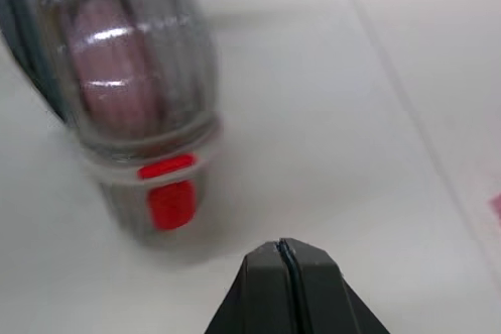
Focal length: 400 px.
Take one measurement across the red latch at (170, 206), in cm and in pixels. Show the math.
True size ≈ 1.7 cm
Edge pixels: (151, 212), (196, 199)
Size in pixels = √((196 - 151)² + (212 - 199)²) = 47 px
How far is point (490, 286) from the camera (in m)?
0.19
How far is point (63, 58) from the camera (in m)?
0.11
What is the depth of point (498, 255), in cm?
19.4
